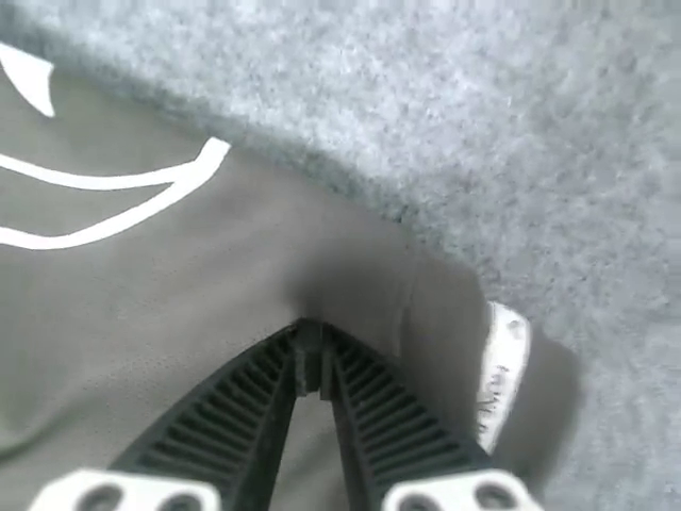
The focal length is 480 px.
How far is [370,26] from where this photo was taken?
11.4 centimetres

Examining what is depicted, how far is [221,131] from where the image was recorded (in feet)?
0.393

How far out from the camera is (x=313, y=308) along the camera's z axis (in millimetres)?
132

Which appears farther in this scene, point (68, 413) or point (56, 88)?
point (68, 413)

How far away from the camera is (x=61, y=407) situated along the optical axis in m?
0.135

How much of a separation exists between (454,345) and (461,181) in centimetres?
4.6

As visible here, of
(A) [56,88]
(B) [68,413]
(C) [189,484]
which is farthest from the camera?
(B) [68,413]

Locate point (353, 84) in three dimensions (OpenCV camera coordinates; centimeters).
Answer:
(0.1, -4.2, 11.8)

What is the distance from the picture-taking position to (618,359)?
0.146m

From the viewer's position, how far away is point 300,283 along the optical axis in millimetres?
130

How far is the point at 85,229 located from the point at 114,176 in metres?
0.016

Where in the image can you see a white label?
[500,373]

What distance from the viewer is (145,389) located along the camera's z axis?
0.442ft

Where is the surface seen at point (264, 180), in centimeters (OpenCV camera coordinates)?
(-2.2, -1.9, 12.2)

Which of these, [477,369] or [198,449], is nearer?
[198,449]

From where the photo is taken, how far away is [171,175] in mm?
120

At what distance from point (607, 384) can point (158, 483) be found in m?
0.132

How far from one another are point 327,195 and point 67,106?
0.066m
